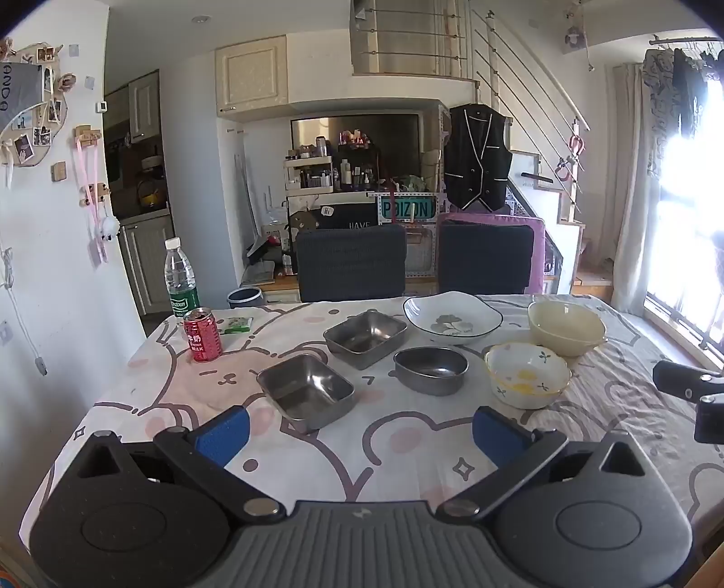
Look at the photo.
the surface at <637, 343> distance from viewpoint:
24 inches
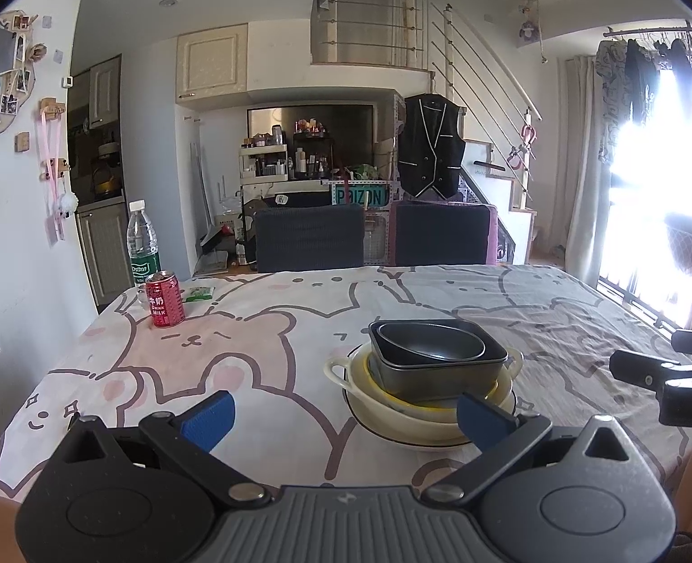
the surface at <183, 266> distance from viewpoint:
88 inches
